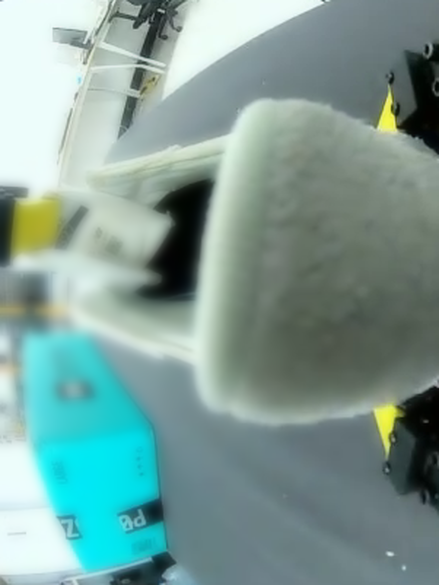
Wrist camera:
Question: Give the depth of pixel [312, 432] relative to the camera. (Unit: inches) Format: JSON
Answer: {"answer_in": 6.2}

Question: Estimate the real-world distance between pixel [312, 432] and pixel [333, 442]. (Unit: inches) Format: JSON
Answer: {"answer_in": 0.6}

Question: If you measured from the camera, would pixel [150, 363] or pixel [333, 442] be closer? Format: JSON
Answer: {"answer": "pixel [333, 442]"}

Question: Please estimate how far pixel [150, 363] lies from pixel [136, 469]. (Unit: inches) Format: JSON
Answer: {"answer_in": 5.8}

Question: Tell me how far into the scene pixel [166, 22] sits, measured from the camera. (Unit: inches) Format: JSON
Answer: {"answer_in": 93.1}

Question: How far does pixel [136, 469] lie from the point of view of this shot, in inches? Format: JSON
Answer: {"answer_in": 13.3}

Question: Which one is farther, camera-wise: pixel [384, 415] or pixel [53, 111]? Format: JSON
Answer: {"answer": "pixel [53, 111]"}

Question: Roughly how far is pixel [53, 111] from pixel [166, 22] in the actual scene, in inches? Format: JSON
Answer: {"answer_in": 61.3}

